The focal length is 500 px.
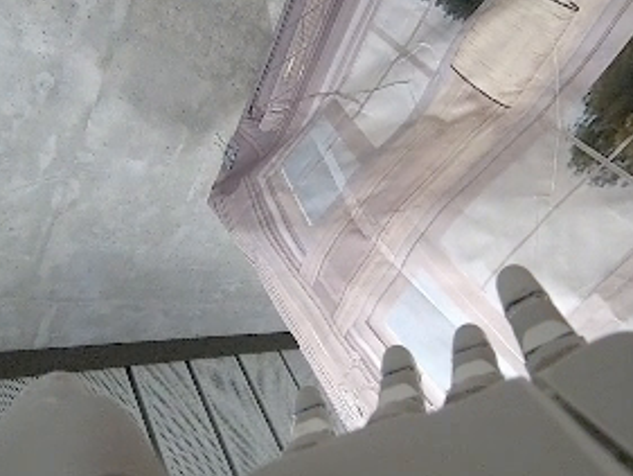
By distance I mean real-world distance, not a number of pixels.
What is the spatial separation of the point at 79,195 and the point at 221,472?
77.8 centimetres

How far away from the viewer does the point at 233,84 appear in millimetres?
1115

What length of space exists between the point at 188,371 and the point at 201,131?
2.400ft

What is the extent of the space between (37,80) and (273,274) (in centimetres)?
52.6

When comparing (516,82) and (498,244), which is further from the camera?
(516,82)

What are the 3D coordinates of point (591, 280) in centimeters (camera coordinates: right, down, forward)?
(24.6, 3.7, 44.8)

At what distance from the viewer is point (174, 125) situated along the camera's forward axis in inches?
43.53

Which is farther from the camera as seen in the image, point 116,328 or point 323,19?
point 116,328

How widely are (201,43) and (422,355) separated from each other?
28.76 inches

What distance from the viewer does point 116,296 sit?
1.348 meters

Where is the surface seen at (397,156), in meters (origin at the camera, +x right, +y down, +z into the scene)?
(0.108, -0.096, 0.680)

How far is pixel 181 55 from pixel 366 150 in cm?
48.3

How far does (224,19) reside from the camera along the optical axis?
3.319 ft

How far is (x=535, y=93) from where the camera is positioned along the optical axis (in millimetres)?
570

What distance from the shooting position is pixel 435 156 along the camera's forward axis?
631mm

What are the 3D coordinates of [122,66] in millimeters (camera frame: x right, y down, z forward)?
(-361, -288, 968)

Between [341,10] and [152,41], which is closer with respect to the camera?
[341,10]

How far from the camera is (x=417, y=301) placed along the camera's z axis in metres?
0.597

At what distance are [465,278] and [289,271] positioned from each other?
309mm

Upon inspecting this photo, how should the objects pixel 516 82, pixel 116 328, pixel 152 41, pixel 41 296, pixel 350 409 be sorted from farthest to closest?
1. pixel 116 328
2. pixel 41 296
3. pixel 152 41
4. pixel 350 409
5. pixel 516 82

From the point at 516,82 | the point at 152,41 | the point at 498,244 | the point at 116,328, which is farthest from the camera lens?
the point at 116,328

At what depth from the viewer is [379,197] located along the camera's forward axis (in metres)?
0.669

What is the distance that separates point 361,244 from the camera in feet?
2.196
